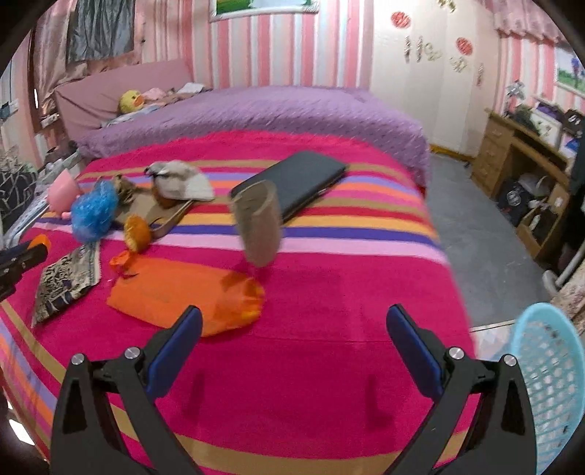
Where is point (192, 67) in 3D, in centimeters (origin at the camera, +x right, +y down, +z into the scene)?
(-133.3, -228.3, 211.0)

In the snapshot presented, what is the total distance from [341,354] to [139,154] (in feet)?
1.624

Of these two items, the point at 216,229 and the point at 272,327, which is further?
the point at 216,229

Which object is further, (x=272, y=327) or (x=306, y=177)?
(x=306, y=177)

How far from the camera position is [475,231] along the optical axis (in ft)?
3.400

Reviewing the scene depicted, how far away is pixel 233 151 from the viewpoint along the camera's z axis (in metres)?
0.339

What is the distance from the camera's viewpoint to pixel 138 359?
58 millimetres

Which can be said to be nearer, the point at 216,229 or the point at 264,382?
the point at 264,382

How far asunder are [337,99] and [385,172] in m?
1.062

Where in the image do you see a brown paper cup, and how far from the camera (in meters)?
[260,223], 0.163 meters

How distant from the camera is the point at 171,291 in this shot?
15.9 centimetres

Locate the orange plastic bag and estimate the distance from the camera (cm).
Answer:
[183, 292], 15.9 cm

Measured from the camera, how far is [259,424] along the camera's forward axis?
0.096m

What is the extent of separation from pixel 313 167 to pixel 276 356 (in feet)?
0.747

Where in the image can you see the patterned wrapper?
(65, 281)

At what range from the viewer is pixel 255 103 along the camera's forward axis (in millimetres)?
940

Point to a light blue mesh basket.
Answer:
(548, 380)

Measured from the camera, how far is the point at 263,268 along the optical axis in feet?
0.609

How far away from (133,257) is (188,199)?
0.333 feet

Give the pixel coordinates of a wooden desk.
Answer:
(523, 161)

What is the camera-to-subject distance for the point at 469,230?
3.431ft

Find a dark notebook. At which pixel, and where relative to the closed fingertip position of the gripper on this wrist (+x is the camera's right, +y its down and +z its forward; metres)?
(293, 179), offset (-0.002, -0.108, 0.132)

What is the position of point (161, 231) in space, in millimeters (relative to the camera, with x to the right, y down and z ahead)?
(-142, -9, 212)
